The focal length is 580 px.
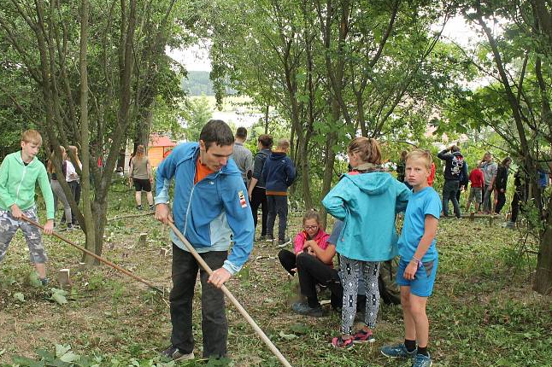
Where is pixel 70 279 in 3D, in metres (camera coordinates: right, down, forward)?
(-2.22, 1.04, 6.27)

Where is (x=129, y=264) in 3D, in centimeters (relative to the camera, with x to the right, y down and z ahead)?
(-194, 107, 768)

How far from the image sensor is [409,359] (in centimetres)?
445

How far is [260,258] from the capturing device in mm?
8229

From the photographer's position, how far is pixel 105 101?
7.33 metres

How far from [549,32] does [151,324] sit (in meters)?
4.63

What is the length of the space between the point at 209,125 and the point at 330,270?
81.9 inches

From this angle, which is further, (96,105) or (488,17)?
(96,105)

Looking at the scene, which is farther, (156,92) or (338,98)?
(156,92)

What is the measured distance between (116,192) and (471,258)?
1246cm

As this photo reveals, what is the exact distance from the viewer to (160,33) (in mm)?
7648

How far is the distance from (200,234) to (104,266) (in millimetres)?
3419

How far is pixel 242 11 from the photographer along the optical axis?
11.8 metres

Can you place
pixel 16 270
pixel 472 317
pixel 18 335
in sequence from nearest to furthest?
pixel 18 335 → pixel 472 317 → pixel 16 270

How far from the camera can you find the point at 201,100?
7566cm

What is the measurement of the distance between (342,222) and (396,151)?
4.65 m

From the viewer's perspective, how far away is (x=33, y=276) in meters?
5.83

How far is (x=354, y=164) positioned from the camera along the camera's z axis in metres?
4.67

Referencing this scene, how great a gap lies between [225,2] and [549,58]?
33.1 feet

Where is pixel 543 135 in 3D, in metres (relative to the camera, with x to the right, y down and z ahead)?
(2.57, -0.46, 5.58)

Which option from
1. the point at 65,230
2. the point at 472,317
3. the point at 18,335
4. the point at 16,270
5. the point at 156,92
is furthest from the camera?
the point at 156,92

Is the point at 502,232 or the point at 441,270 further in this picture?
the point at 502,232

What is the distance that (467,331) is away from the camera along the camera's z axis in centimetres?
509
